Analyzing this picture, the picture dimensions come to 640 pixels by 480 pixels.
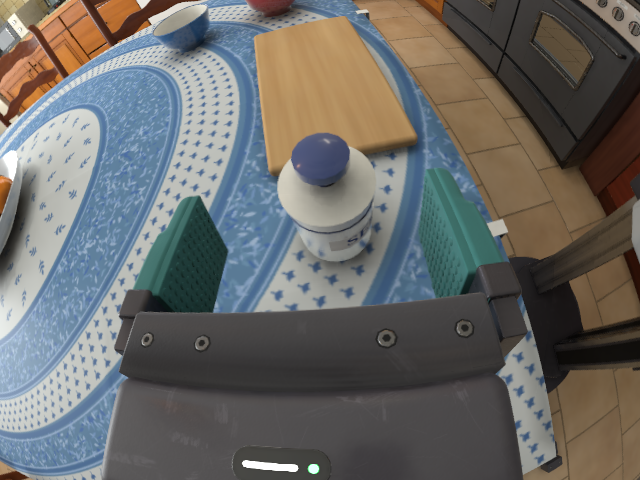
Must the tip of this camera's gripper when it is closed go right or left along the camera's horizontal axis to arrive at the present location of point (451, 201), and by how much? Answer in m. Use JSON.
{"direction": "right", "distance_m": 0.048}

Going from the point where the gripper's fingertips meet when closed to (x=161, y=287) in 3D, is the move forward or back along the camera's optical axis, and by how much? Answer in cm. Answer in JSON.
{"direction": "back", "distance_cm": 4.1}

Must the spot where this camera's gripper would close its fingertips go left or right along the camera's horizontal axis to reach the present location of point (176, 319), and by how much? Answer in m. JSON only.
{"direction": "left", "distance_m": 0.035}

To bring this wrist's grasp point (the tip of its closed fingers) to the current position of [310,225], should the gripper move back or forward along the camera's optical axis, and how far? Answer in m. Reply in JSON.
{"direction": "forward", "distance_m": 0.082}

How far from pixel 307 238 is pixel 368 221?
54mm

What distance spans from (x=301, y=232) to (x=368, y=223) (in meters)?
0.057

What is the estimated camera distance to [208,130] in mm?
395

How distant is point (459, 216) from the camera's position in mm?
90

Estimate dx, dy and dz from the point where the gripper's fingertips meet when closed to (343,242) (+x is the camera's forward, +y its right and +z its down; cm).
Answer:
(11.6, 2.2, 1.4)

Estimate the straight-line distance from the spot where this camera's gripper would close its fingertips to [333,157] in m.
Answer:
0.071

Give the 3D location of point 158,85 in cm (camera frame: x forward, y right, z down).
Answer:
(47.6, -31.8, -30.5)

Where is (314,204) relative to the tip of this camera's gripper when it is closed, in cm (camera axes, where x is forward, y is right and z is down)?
(8.4, -0.1, -1.4)

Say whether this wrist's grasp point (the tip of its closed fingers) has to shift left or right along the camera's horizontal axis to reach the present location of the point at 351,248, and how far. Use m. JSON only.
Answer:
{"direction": "right", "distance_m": 0.031}

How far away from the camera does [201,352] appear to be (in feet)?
0.210

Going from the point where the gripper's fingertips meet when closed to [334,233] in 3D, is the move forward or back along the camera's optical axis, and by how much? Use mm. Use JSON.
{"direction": "forward", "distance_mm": 97}

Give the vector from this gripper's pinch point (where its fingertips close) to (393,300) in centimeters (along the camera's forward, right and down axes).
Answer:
(14.4, 7.3, 6.9)

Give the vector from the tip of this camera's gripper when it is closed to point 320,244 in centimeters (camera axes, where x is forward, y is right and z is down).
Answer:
(12.3, 0.3, 1.5)

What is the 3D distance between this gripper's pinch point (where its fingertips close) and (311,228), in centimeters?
9.4

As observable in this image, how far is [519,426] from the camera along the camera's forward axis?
0.207 meters

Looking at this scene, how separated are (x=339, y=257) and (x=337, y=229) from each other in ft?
0.214
